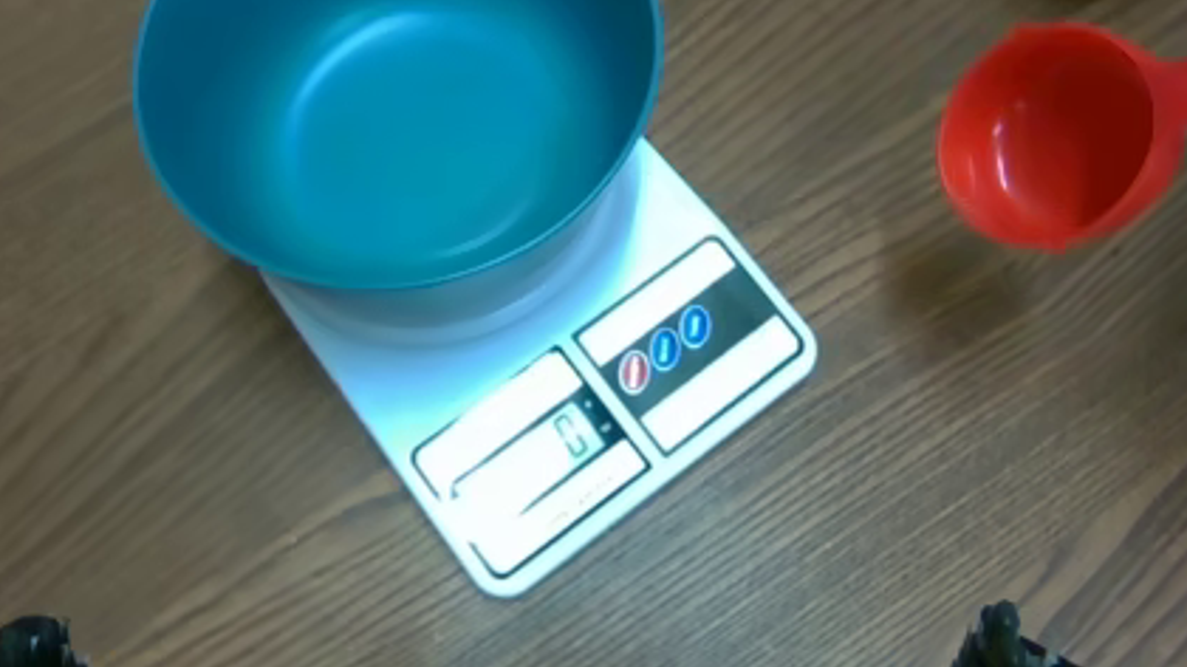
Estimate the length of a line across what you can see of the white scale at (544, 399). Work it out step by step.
Physical size ~ 15.1 cm
Edges: (381, 445), (713, 215)
Size in the image = sqrt((713 - 381)**2 + (445 - 215)**2) = 404 px
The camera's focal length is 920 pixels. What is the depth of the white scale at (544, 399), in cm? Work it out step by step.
Depth = focal length * physical size / size in the image = 920 * 15.1 / 404 = 34.4 cm
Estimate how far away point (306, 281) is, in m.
0.27
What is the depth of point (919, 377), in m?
0.35
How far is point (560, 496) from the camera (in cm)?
32.4
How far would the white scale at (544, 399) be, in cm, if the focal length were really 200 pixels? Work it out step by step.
Depth = focal length * physical size / size in the image = 200 * 15.1 / 404 = 7.5 cm
